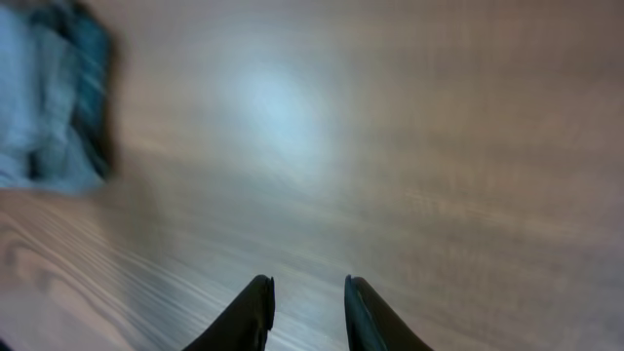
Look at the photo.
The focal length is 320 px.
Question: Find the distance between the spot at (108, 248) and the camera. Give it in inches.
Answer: That's 16.8 inches.

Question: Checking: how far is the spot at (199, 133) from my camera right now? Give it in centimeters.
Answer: The depth is 35.4 centimeters.

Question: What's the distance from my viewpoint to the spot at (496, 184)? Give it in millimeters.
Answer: About 222 millimeters.

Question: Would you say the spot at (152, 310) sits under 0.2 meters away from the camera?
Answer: No.

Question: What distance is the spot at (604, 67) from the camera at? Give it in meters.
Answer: It's about 0.197 meters away.

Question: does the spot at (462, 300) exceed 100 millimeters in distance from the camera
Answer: Yes.

